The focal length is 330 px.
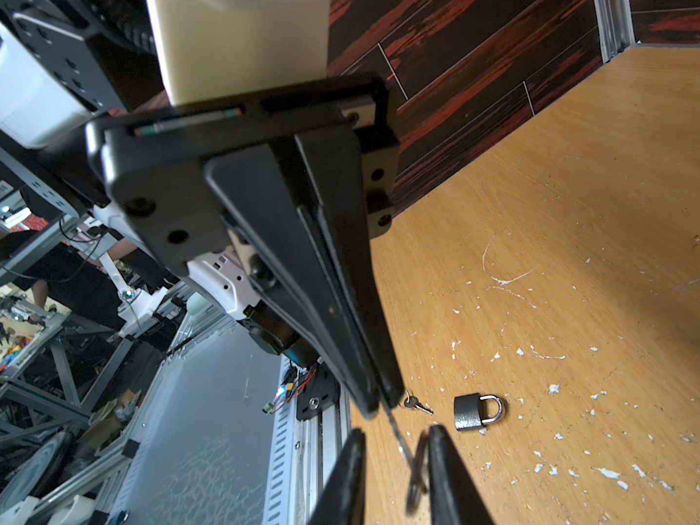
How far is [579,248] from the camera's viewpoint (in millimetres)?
365

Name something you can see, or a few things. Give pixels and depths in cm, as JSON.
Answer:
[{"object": "dark padlock", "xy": [477, 412], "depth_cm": 31.7}]

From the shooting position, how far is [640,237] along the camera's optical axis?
12.73 inches

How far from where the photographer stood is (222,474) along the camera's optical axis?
1.695ft

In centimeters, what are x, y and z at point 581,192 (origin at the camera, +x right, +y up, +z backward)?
(32.2, 9.2, -41.5)

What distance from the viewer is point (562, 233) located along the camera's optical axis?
0.40 m

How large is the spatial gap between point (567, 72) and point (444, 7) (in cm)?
30.5

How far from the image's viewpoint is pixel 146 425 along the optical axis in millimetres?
781

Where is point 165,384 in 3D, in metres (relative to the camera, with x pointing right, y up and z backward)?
(-0.437, -0.276, -0.869)

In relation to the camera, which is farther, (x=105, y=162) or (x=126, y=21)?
(x=126, y=21)

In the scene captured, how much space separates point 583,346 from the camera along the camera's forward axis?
0.975 feet

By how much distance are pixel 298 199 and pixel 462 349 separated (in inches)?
13.45

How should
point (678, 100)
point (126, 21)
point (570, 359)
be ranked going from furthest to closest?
1. point (678, 100)
2. point (570, 359)
3. point (126, 21)

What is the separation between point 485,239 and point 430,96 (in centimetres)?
34.0

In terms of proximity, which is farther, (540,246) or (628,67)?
(628,67)

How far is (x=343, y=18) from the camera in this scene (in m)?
0.58

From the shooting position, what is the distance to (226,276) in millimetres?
440

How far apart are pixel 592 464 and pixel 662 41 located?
2.344ft
